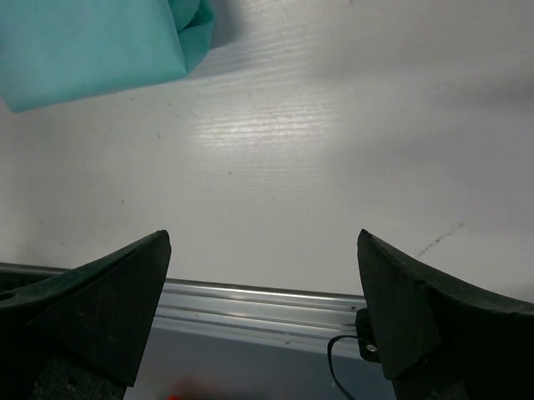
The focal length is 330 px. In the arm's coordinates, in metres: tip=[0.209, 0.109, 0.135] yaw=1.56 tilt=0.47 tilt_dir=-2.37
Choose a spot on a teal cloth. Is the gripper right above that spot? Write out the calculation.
Teal cloth: at (118, 37)
Where the gripper would land: (324, 142)
Error right in the picture ≈ -0.130 m
Error up in the picture ≈ 0.074 m
Picture right, in the arm's axes = (cos(yaw), sin(yaw)) = (cos(1.56), sin(1.56)) = (0.011, 1.000)
Picture up, in the arm's axes = (-sin(yaw), cos(yaw)) = (-1.000, 0.011)
Move = error right × picture right + error up × picture up = -0.130 × (0.011, 1.000) + 0.074 × (-1.000, 0.011) = (-0.075, -0.129) m
Goal = tip + move = (0.209, 0.109) + (-0.075, -0.129) = (0.134, -0.020) m
Length of the move = √((-0.075)² + (-0.129)²) = 0.149 m
Lined up (within 0.02 m)? 0.149 ≥ 0.02, so no
